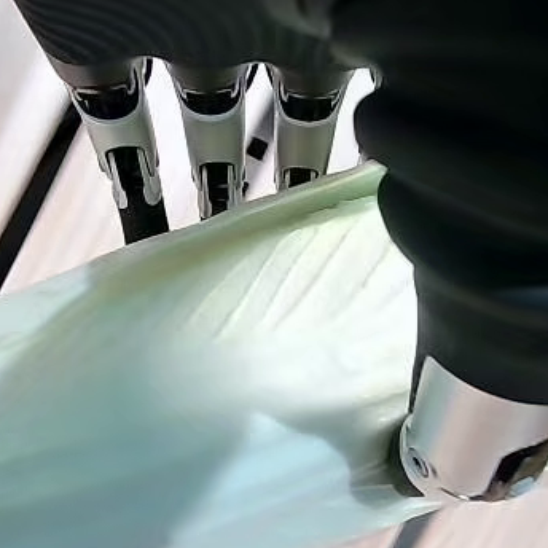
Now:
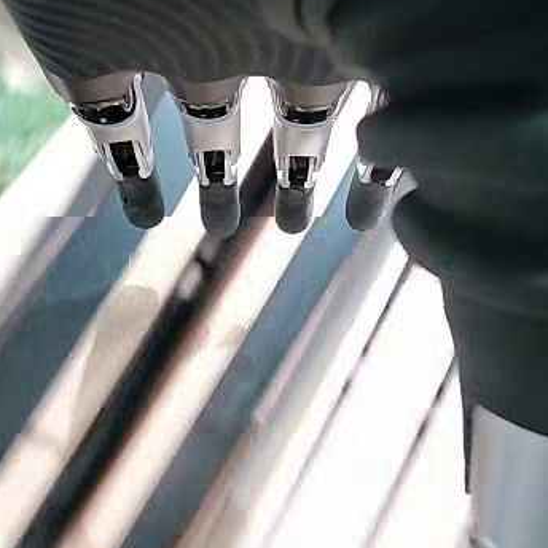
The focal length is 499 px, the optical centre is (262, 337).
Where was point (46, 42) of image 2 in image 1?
on the gripper
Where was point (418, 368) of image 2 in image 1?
hidden
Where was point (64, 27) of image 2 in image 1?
on the gripper
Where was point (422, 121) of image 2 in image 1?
on the gripper
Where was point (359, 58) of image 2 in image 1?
on the gripper
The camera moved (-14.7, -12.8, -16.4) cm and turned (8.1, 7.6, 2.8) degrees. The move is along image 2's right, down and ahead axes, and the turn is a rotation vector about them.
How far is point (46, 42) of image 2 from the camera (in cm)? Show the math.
Match in image 1: it moves with the camera, so can't triangulate
Estimated depth ≈ 8.6 cm
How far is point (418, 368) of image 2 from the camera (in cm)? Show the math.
Match in image 1: hidden, so can't triangulate
Estimated depth ≈ 40.9 cm
